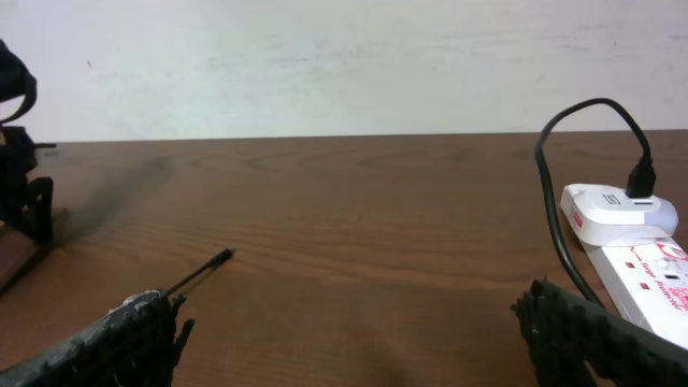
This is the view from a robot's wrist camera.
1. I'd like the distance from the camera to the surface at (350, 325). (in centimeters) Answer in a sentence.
The surface at (350, 325) has a depth from the camera of 28.8 cm.
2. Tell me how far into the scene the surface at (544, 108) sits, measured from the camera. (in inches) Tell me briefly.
The surface at (544, 108) is at a depth of 21.3 in.
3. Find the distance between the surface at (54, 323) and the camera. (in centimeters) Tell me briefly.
The surface at (54, 323) sits 33.6 cm from the camera.
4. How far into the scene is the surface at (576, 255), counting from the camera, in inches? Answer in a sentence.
Relative to the camera, the surface at (576, 255) sits at a depth of 12.5 in.
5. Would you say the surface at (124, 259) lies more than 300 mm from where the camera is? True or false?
True.
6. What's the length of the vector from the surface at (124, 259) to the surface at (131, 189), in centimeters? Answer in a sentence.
The direct distance between the surface at (124, 259) and the surface at (131, 189) works out to 19.0 cm.
